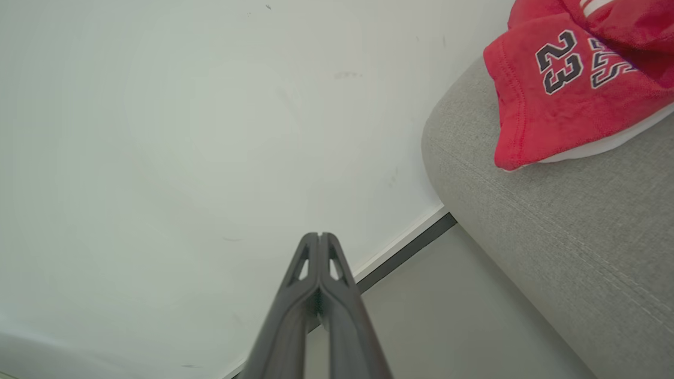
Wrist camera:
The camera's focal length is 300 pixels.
**Question:** Depth to the spot at pixel (376, 48), please.
(A) 53.9 cm
(B) 84.8 cm
**Answer:** A

**Question:** Along the viewing direction, how far away is the spot at pixel (163, 322)?
(A) 38.4 cm
(B) 74.7 cm
(C) 145.0 cm
**Answer:** B

**Question:** Checking: how far is the spot at pixel (256, 321) from the spot at pixel (163, 322)?
(A) 51.5 cm
(B) 36.7 cm
(C) 26.1 cm
(D) 18.6 cm
**Answer:** C

**Question:** What depth does the camera see the spot at pixel (513, 223) at?
(A) 26.2 cm
(B) 14.3 cm
**Answer:** A

**Question:** Quick one: depth of the spot at pixel (184, 194)?
(A) 60.3 cm
(B) 42.0 cm
(C) 29.2 cm
**Answer:** A

**Question:** Work out how far the spot at pixel (533, 373) is from the camera's viewpoint.
(A) 41.8 cm
(B) 24.1 cm
**Answer:** A

**Question:** Tell me the distance between the camera and the spot at pixel (560, 112).
(A) 21.2 cm
(B) 30.3 cm
**Answer:** A

**Question:** What is the distance between the spot at pixel (560, 112) and the spot at pixel (376, 48), measured point to point?
(A) 56.3 cm
(B) 26.8 cm
(C) 18.5 cm
(D) 38.9 cm
**Answer:** D

